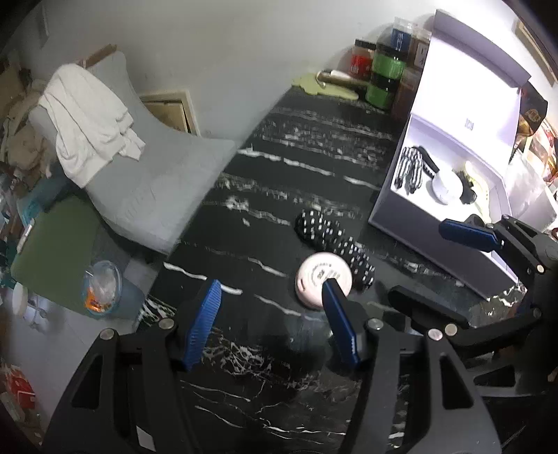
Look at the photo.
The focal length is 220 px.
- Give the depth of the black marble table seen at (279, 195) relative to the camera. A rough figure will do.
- 0.25 metres
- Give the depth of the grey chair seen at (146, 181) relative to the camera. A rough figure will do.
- 0.64 metres
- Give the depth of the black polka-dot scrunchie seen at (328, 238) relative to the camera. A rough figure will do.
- 0.20 metres
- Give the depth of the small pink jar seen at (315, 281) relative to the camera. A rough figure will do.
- 0.17 metres
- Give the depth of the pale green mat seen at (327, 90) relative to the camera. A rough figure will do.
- 0.42 metres
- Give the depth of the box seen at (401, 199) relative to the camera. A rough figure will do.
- 0.18 metres
